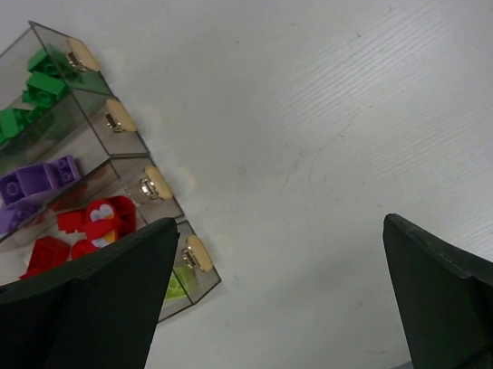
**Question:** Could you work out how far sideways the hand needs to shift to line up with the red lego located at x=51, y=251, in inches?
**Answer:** 10.9 inches left.

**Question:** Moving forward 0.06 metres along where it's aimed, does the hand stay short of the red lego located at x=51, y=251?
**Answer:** Yep.

